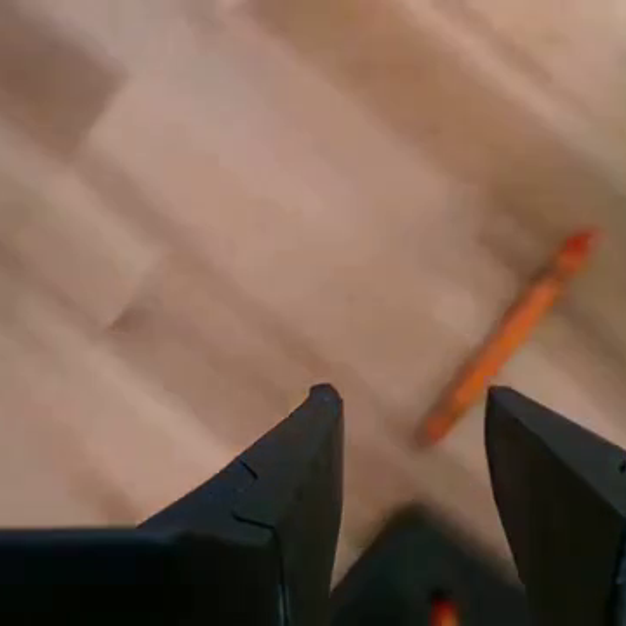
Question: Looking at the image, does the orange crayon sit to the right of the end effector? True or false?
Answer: True.

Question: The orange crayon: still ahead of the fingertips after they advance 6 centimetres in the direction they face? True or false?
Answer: True.

